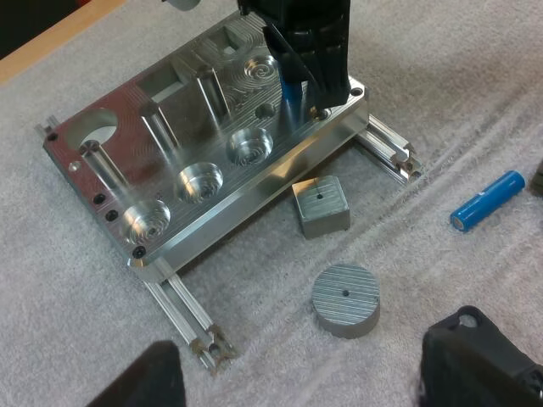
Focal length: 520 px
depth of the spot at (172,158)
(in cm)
43.9 centimetres
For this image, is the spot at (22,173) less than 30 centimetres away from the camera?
nope
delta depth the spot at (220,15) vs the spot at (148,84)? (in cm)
12.0 centimetres
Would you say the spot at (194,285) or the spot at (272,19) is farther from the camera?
the spot at (194,285)
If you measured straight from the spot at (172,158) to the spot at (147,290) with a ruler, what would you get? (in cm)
11.5 centimetres
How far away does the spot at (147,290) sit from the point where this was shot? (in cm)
44.1 centimetres
